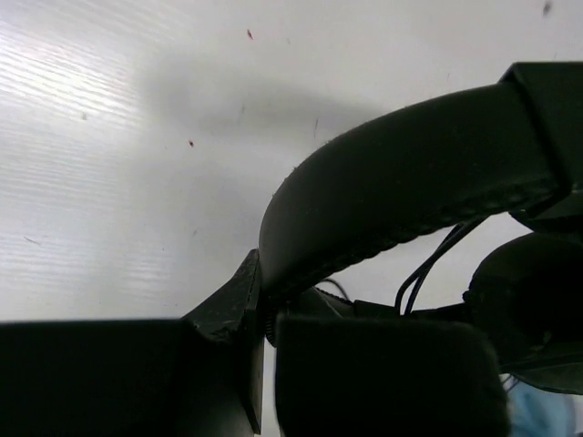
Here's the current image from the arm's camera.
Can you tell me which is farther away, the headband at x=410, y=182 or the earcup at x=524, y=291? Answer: The earcup
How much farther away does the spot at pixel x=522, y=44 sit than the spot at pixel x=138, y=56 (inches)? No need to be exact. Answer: 4 inches
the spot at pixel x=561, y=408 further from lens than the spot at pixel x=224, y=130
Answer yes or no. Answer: Yes
